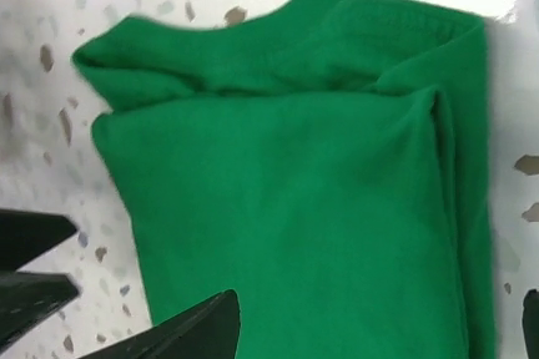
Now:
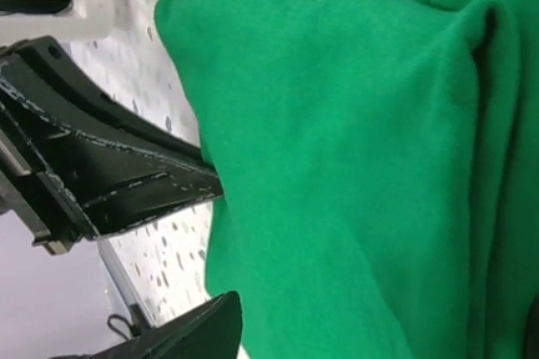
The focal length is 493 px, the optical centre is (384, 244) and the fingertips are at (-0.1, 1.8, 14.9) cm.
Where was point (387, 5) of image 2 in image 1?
[352, 97]
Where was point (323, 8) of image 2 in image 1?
[288, 105]
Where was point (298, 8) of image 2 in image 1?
[261, 109]
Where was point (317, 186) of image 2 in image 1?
[299, 237]
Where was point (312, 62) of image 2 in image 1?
[284, 147]
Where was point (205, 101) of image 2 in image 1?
[154, 201]
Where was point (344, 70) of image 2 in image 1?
[319, 147]
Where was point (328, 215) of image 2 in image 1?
[314, 257]
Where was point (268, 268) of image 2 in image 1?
[255, 320]
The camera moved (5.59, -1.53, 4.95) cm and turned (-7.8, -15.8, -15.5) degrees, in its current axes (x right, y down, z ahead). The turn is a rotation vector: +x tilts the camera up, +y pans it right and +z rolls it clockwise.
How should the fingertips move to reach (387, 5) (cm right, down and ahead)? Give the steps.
In image 1: (352, 97)
Lens distortion: small
With the camera's turn undone = (352, 97) rotated by (7.8, 15.8, 15.5) degrees = (544, 30)
Disparity in x = 544 - 387 = 157 px
Pixels from centre = 544 - 384 = 160 px
Depth = (focal length * move right - pixels from centre * move ahead) / disparity = (493 * 5.59 - 160 * 4.95) / 157 = (2755.87 - 792) / 157 = 1963.87 / 157 = 12.5 cm
Right of the camera = (x - centre x) * depth / focal length = (387 - 384) * 12.5 / 493 = 0.1 cm
Down from the camera = (y - centre y) * depth / focal length = (5 - 244) * 12.5 / 493 = -6.1 cm
From the fingertips = (right, down, depth) - fingertips = (0.1, -6.1, 12.5) - (-0.1, 1.8, 14.9) = (0.2, -7.9, -2.4) cm
Between the fingers? no
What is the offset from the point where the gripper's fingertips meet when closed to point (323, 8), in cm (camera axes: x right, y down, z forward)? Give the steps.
In image 1: (288, 105)
Lens distortion: small
With the camera's turn undone = (288, 105) rotated by (7.8, 15.8, 15.5) degrees = (474, 27)
Disparity in x = 474 - 323 = 151 px
Pixels from centre = 474 - 384 = 90 px
Depth = (focal length * move right - pixels from centre * move ahead) / disparity = (493 * 5.59 - 90 * 4.95) / 151 = (2755.87 - 445.5) / 151 = 2310.37 / 151 = 15.3 cm
Right of the camera = (x - centre x) * depth / focal length = (323 - 384) * 15.3 / 493 = -1.9 cm
Down from the camera = (y - centre y) * depth / focal length = (8 - 244) * 15.3 / 493 = -7.3 cm
From the fingertips = (right, down, depth) - fingertips = (-1.9, -7.3, 15.3) - (-0.1, 1.8, 14.9) = (-1.8, -9.1, 0.4) cm
Between the fingers? no
